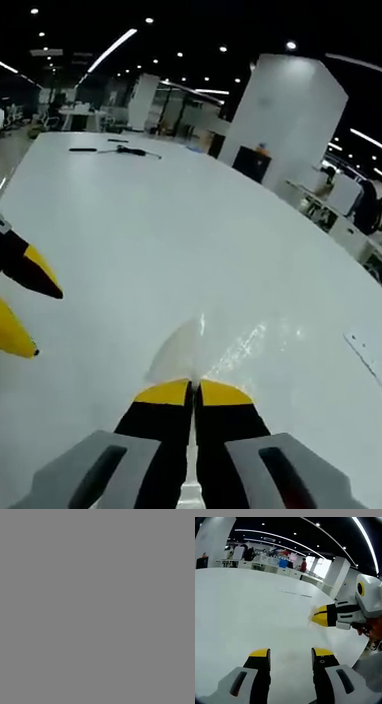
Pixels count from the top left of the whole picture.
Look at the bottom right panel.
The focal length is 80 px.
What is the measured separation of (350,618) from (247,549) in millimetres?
2409

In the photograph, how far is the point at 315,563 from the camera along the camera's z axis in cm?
520.3

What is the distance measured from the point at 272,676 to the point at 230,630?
0.17m

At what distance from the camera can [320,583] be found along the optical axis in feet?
9.19

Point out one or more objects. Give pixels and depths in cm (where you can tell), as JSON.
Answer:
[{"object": "wide white round-edged table", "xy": [233, 606], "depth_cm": 28.3}, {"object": "clear plastic zip bag", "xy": [311, 611]}]

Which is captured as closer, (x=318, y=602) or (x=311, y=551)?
(x=318, y=602)

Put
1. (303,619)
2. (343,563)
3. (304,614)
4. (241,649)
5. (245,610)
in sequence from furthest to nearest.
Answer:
(343,563), (304,614), (303,619), (245,610), (241,649)

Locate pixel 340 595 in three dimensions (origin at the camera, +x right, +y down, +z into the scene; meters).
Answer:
(3.082, -0.906, 4.199)

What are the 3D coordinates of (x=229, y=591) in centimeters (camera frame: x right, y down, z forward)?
(-32.1, -10.5, 35.6)

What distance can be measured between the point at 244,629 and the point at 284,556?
5.78 meters

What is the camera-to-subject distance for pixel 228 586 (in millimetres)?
393

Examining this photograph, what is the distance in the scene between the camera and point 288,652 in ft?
0.69

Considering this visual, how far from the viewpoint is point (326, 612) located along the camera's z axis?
0.18 metres

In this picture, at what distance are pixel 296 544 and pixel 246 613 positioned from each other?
6260mm

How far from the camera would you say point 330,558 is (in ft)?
13.31

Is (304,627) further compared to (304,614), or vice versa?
(304,614)

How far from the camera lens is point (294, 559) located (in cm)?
433.6

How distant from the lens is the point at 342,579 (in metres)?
3.40
